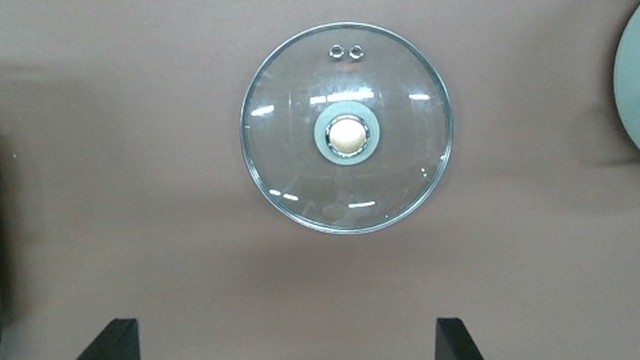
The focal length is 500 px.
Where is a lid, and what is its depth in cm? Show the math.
Location: (347, 115)
Edge pixels: (347, 22), (347, 233)
Size in the image = 233 − 22 = 211 px
Actual size ≈ 24.0 cm
Depth = focal length × actual size / size in the image = 500 × 24.0 / 211 = 56.9 cm
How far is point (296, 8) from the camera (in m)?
0.555
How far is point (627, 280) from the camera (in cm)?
59.2
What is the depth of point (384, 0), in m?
0.553
